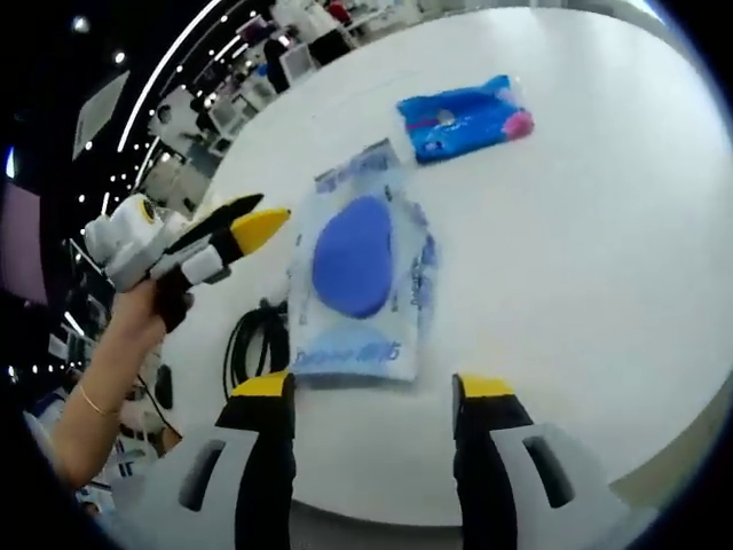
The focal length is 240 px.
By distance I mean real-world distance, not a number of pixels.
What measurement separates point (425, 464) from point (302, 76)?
8.223 ft

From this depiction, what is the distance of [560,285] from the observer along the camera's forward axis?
0.391 feet

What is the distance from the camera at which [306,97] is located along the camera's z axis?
0.545 meters

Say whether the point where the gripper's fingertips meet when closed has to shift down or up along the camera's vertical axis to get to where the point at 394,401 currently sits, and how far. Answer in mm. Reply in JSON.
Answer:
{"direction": "down", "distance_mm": 32}

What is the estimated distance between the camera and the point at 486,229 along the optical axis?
161 millimetres

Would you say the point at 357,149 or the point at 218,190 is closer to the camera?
the point at 357,149

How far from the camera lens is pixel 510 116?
0.566ft

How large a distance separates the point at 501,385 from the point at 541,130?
23.0cm

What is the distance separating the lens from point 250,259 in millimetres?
303

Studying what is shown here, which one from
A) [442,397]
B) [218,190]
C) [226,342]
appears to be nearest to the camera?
[442,397]

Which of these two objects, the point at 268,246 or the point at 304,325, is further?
the point at 268,246

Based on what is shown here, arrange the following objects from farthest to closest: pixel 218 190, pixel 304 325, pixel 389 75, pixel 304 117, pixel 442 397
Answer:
pixel 218 190
pixel 304 117
pixel 389 75
pixel 304 325
pixel 442 397

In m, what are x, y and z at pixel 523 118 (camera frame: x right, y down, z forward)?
(0.144, -0.143, 0.162)

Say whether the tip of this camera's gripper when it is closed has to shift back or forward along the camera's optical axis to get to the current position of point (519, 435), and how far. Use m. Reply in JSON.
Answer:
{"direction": "back", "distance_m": 0.075}

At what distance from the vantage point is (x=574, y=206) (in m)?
0.129

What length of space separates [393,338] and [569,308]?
0.116 metres

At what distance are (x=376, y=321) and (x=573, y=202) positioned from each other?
0.575 feet

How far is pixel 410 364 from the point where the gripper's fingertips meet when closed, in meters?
0.012

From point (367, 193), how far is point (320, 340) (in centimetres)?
13.9

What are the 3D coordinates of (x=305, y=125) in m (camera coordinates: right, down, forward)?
(-0.136, -0.298, 0.422)

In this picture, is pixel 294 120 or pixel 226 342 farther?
pixel 294 120

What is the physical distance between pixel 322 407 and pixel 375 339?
0.247 ft

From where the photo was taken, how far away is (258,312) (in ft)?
0.731

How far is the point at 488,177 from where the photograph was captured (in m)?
0.176

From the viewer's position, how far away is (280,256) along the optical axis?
268 mm

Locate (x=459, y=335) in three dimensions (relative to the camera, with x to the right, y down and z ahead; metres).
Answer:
(0.056, 0.041, 0.143)

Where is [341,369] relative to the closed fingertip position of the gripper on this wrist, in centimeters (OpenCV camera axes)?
(-3.0, 0.8, 1.7)
